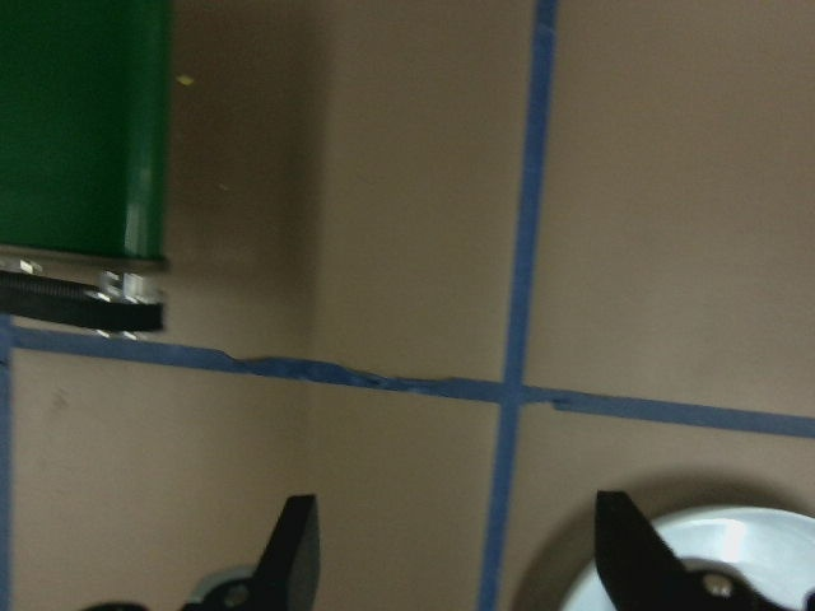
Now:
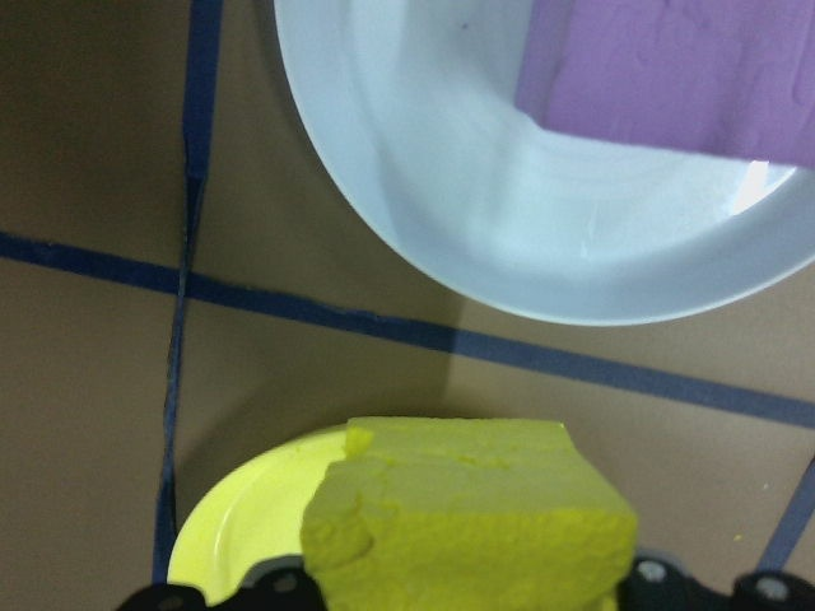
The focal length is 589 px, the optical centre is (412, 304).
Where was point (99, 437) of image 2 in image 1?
out of view
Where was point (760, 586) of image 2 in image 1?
on the gripper
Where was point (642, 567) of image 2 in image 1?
on the gripper
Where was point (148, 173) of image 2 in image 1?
out of view
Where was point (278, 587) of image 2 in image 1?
on the gripper
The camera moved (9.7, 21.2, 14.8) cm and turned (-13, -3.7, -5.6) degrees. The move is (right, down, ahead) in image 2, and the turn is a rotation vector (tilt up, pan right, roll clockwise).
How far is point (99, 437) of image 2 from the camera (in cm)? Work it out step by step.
Match in image 1: out of view, so can't triangulate
Depth: about 23.7 cm
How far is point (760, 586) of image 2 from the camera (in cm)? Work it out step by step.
Match in image 1: it moves with the camera, so can't triangulate
Depth: about 10.4 cm
